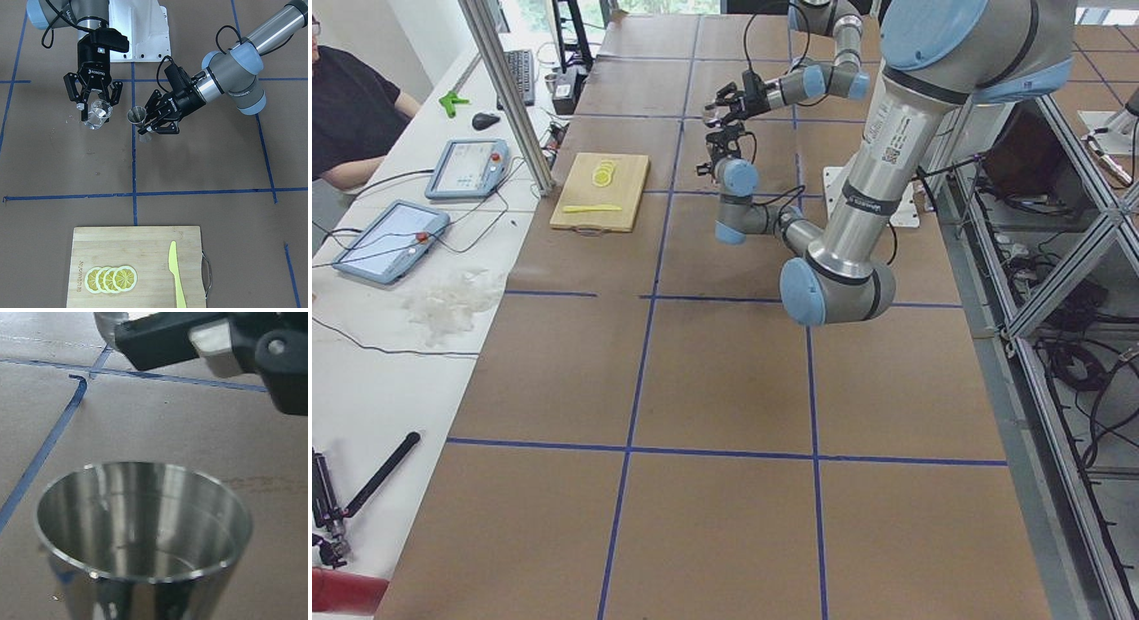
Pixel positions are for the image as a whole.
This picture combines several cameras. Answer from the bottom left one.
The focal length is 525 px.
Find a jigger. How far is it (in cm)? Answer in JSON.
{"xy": [144, 550], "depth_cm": 20.4}
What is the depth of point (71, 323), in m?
0.696
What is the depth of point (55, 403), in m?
0.526
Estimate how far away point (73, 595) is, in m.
0.154
